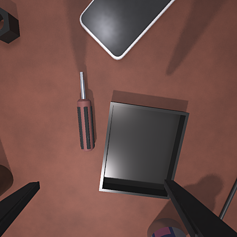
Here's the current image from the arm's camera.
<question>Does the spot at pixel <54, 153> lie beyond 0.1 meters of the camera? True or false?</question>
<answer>true</answer>
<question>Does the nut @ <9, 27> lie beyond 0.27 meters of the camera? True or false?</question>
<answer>false</answer>
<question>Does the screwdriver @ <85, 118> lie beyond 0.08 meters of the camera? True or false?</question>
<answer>true</answer>
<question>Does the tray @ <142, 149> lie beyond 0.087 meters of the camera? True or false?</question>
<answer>true</answer>
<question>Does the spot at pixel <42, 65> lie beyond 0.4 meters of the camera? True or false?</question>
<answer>false</answer>
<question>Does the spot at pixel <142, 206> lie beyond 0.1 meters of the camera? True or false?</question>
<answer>true</answer>
